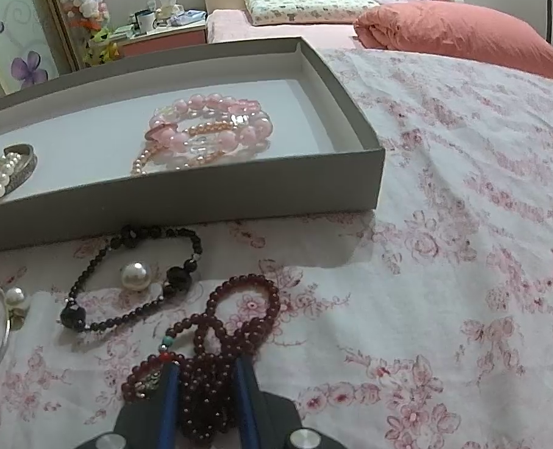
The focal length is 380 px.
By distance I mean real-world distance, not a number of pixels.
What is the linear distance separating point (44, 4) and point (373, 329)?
2398 millimetres

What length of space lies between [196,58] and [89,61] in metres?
1.988

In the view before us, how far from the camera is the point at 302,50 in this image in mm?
310

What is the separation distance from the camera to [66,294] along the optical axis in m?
0.151

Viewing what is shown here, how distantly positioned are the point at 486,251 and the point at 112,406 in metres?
0.179

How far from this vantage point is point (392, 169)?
0.701ft

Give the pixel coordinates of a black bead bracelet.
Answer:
[136, 280]

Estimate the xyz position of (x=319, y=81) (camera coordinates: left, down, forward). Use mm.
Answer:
(-35, -109, 270)

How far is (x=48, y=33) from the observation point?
1666 millimetres

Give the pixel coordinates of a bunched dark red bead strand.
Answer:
(216, 347)

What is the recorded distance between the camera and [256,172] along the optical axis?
0.161 meters

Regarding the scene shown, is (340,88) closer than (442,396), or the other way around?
(442,396)

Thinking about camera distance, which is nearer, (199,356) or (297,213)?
(199,356)

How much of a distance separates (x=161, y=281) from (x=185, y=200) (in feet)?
0.124

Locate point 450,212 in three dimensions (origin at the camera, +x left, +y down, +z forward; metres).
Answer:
(-0.093, -0.009, 0.185)

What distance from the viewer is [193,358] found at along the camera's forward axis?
0.398 feet

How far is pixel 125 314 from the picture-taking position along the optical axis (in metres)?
0.143

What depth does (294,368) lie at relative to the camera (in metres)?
0.125

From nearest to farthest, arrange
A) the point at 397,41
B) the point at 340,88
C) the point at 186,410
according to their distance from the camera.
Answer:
the point at 186,410, the point at 340,88, the point at 397,41
